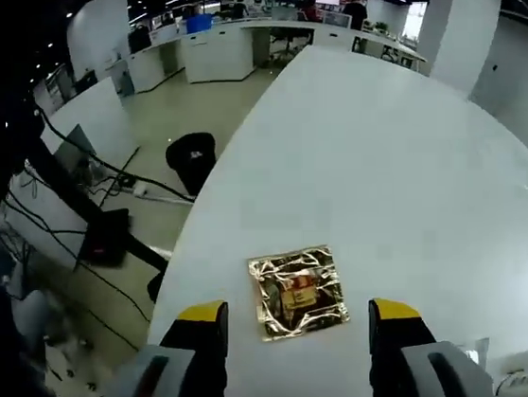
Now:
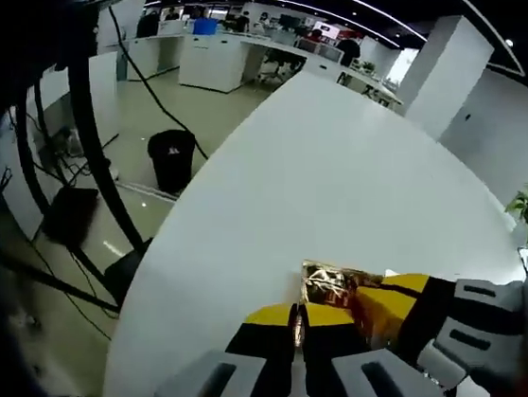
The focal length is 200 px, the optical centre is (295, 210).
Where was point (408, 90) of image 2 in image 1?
[427, 46]
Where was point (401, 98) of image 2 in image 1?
[423, 54]
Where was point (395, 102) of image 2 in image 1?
[418, 60]
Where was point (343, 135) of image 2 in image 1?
[362, 126]
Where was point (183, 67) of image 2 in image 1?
[188, 67]
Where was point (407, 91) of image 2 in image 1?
[427, 47]
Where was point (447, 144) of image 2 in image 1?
[478, 101]
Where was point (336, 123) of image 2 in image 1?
[351, 110]
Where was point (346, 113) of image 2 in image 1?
[364, 90]
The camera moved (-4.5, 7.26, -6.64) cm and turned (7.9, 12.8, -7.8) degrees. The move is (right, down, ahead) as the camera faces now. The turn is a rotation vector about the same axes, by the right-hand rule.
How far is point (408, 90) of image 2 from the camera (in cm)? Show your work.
Same point in image 1: (427, 46)
Lens distortion: too large to triangulate
Depth ≈ 209.1 cm
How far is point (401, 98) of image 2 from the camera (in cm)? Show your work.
Same point in image 1: (423, 54)
Lens distortion: too large to triangulate
Depth ≈ 222.7 cm
